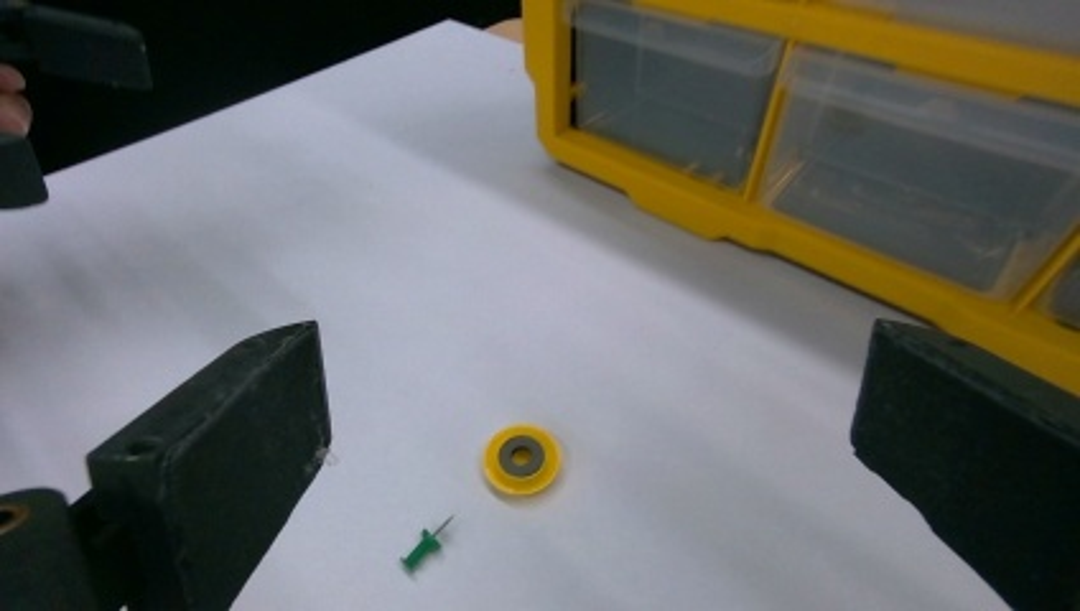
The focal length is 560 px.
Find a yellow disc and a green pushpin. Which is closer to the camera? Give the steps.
Yellow disc: pixel (523, 459), depth ≈ 21.2 cm
Green pushpin: pixel (429, 543), depth ≈ 19.0 cm
Comparison: 19.0 < 21.2
Closer: green pushpin
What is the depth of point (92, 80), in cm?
23.4
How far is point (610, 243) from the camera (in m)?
0.304
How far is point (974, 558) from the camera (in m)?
0.072
